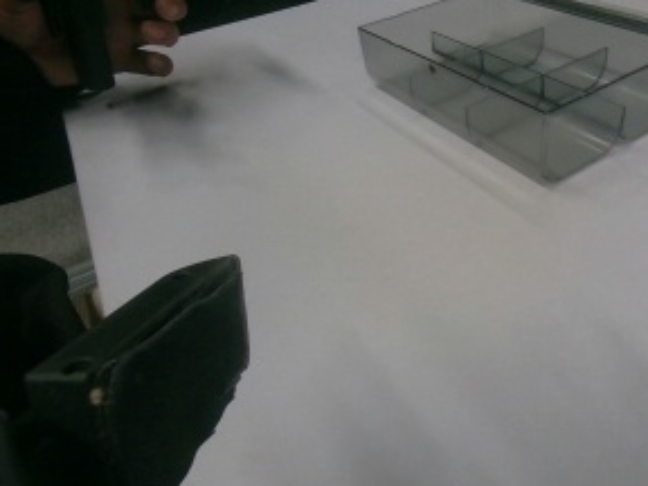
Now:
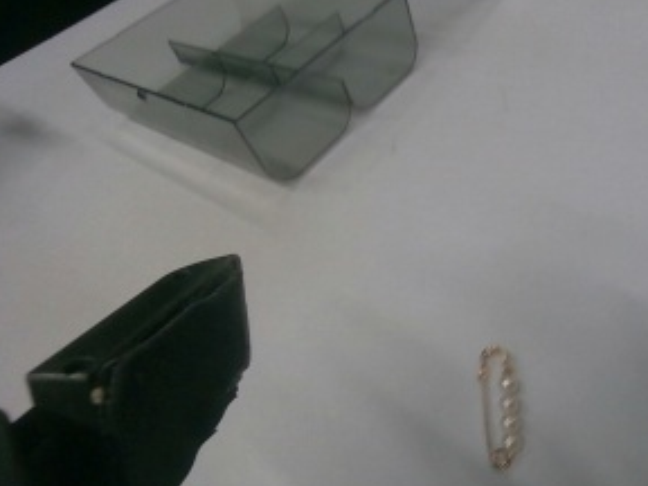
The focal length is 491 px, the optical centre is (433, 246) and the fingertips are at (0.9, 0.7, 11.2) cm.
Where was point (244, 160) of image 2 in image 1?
[509, 151]
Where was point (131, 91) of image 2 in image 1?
[422, 62]
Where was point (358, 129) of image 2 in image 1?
[617, 156]
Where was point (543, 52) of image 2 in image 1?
out of view
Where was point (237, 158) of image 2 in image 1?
[499, 147]
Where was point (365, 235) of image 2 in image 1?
[632, 253]
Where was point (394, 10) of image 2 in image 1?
out of view
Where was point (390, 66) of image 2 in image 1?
out of view
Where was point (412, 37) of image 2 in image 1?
out of view
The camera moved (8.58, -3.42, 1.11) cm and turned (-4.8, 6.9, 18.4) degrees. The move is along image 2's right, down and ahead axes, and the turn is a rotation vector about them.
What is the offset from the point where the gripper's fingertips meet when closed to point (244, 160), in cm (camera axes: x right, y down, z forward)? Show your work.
Same point in image 1: (509, 151)
Lens distortion: small
Corrected for the turn = (509, 151) rotated by (4.8, -6.9, -18.4) degrees = (410, 99)
Parallax in x = 410 - 244 = 166 px
Pixels from centre = 410 - 433 = -23 px
Depth = (focal length * move right - pixels from centre * move ahead) / parallax = (491 * 8.58 - (-23) * 1.11) / 166 = (4212.78 - (-25.53)) / 166 = 4238.31 / 166 = 25.5 cm
Right of the camera = (x - centre x) * depth / focal length = (244 - 433) * 25.5 / 491 = -9.8 cm
Down from the camera = (y - centre y) * depth / focal length = (160 - 246) * 25.5 / 491 = -4.5 cm
Offset = (right, down, depth) - fingertips = (-9.8, -4.5, 25.5) - (0.9, 0.7, 11.2) = (-10.7, -5.2, 14.3) cm
Between the fingers? no
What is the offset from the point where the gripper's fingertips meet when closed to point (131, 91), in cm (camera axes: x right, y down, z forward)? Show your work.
Same point in image 1: (422, 62)
Lens distortion: small
Corrected for the turn = (422, 62) rotated by (4.8, -6.9, -18.4) degrees = (294, 34)
Parallax in x = 294 - 131 = 163 px
Pixels from centre = 294 - 433 = -139 px
Depth = (focal length * move right - pixels from centre * move ahead) / parallax = (491 * 8.58 - (-139) * 1.11) / 163 = (4212.78 - (-154.29)) / 163 = 4367.07 / 163 = 26.8 cm
Right of the camera ~ -16.7 cm
Down from the camera ~ -8.6 cm
Offset = (right, down, depth) - fingertips = (-16.7, -8.6, 26.8) - (0.9, 0.7, 11.2) = (-17.6, -9.3, 15.6) cm
Between the fingers? no
